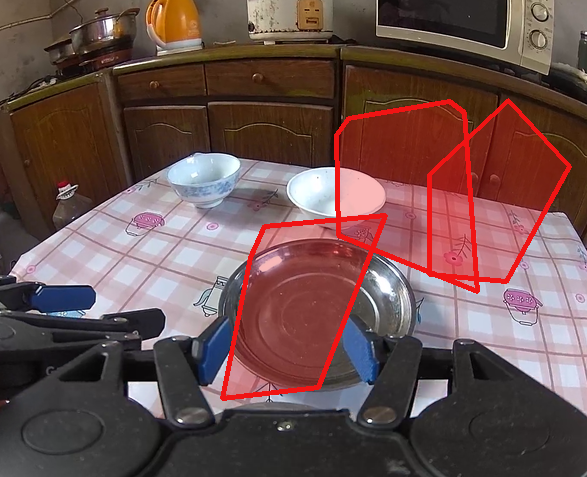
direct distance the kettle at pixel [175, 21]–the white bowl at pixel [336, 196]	84.4 cm
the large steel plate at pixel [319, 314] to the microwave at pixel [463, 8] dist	74.9 cm
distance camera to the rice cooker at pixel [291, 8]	73.0 cm
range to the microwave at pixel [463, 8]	52.7 cm
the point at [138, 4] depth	111.9 cm
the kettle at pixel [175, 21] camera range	82.6 cm
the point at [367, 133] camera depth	73.6 cm
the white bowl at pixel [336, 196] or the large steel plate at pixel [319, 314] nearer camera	The large steel plate
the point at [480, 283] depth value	38.8 cm
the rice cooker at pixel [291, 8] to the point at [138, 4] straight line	98.8 cm
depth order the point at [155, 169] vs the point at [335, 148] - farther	The point at [155, 169]
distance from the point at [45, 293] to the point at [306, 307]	27.1 cm
